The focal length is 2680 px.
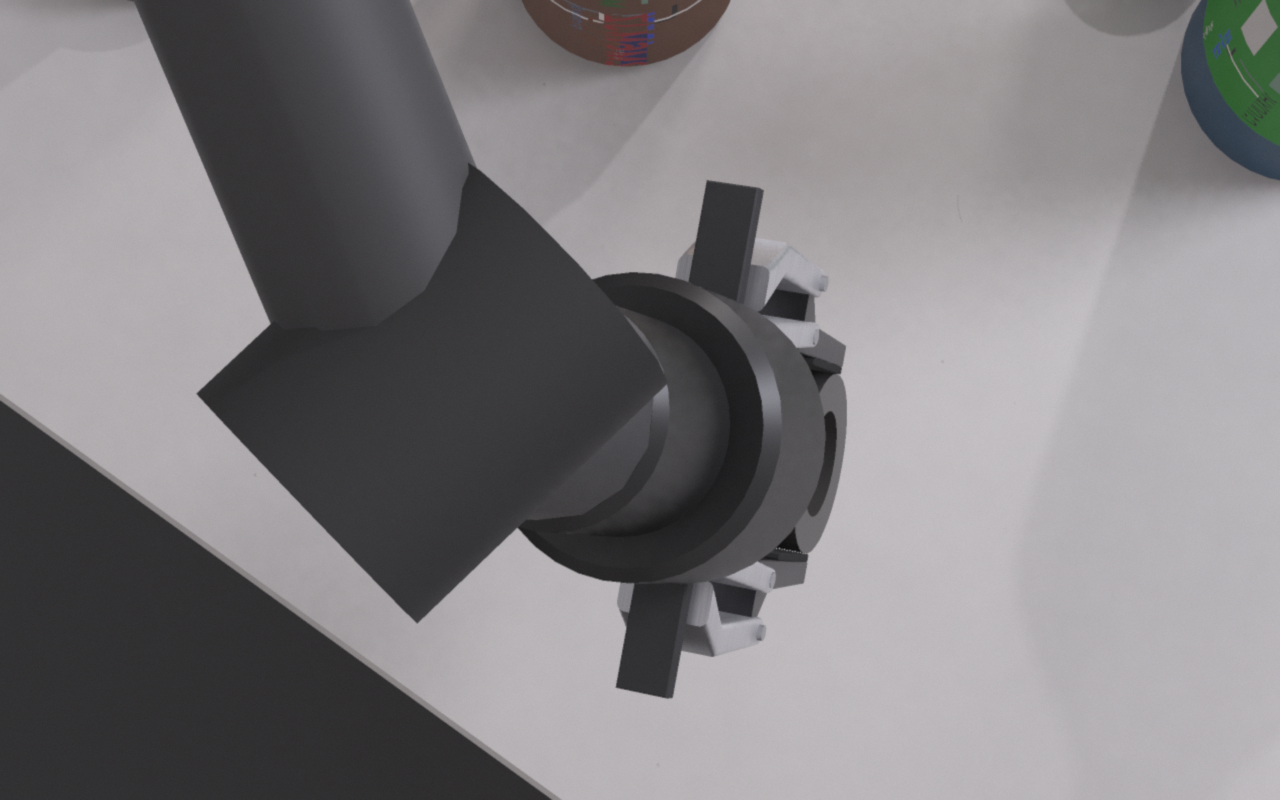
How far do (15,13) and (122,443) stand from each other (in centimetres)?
16.6

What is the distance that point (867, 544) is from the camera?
96.0 cm

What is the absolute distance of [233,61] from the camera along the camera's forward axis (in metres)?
0.483

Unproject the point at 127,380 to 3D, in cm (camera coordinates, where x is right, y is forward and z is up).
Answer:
(-18.5, 96.8, 0.7)

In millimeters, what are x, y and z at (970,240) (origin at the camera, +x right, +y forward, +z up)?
(121, 977, 58)

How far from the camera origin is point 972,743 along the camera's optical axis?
3.115 feet

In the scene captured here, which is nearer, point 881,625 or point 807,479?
point 807,479

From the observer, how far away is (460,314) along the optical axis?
49.1 centimetres

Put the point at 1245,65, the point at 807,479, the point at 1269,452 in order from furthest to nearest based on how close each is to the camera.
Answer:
1. the point at 1269,452
2. the point at 1245,65
3. the point at 807,479

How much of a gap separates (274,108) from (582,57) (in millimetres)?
503

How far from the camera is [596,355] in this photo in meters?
0.497

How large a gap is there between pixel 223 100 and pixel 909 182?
1.720 feet

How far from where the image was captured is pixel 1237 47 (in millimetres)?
907

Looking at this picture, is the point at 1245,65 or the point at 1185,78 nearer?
the point at 1245,65

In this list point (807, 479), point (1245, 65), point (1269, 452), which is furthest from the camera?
point (1269, 452)

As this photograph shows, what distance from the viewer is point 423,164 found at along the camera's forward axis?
1.617 feet

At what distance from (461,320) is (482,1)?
0.518m

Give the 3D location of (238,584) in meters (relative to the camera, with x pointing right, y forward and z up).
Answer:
(-0.279, 1.856, -0.128)

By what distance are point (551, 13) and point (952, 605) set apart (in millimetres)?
254

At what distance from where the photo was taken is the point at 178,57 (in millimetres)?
490

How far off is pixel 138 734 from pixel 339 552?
3.050ft

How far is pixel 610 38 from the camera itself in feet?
3.103
